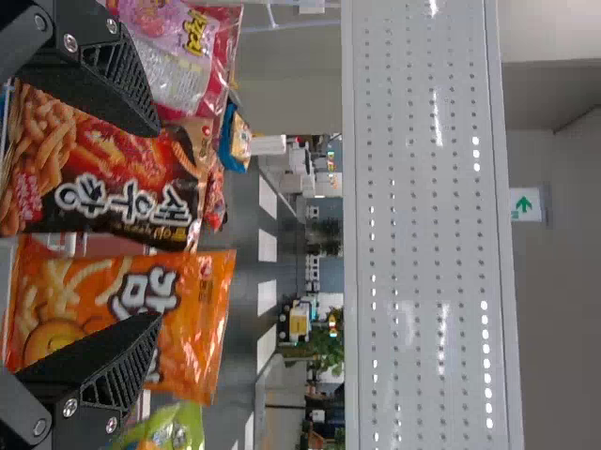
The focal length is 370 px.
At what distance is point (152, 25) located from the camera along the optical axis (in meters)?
0.41

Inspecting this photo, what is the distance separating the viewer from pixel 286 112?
212.9 cm

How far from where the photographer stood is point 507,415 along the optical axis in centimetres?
40.0

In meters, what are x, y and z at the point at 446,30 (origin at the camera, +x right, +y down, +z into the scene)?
(0.173, -0.236, 0.447)

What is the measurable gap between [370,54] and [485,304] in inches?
12.79

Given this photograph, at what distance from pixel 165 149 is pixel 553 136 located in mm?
2643

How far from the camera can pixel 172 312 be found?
15.10 inches

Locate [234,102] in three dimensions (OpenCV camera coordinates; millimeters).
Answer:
(-316, -541, 1656)

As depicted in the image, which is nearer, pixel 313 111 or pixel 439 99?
pixel 439 99

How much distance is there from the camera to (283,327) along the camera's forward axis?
7865mm

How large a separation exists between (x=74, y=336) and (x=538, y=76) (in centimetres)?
206.0

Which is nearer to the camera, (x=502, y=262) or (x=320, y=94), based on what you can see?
(x=502, y=262)

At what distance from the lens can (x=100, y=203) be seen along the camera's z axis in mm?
375

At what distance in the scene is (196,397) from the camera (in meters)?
0.39

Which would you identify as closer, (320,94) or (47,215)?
(47,215)

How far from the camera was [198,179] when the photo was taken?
0.44 meters

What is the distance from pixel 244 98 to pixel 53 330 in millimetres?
1759

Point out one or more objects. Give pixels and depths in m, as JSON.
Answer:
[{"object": "perforated panel", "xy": [433, 233], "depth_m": 0.425}, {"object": "black-and-red bag", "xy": [102, 174], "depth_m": 0.376}]
